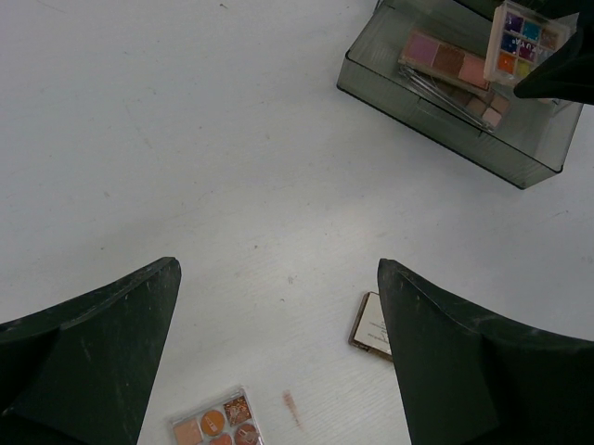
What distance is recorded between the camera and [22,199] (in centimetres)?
33.3

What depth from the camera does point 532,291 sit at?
14.20 inches

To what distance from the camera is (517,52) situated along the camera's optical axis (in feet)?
1.041

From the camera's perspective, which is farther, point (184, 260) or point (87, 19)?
point (87, 19)

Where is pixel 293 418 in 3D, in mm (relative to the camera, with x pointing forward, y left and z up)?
(304, -3, -162)

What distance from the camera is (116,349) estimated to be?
9.9 centimetres

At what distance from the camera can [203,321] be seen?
1.047 feet

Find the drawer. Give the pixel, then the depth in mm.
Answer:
[436, 134], 391 mm

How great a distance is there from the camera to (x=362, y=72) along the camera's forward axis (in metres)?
0.371

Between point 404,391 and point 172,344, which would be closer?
point 404,391

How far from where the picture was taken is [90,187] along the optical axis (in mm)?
343

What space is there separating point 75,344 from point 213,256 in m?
0.257

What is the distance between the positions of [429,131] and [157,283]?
35.2cm

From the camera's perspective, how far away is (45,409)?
72 mm

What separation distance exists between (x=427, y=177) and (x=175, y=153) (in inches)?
10.31

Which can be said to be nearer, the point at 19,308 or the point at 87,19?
the point at 19,308

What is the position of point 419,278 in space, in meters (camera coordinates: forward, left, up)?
(0.116, -0.041, -0.017)

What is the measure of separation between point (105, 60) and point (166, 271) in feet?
1.151
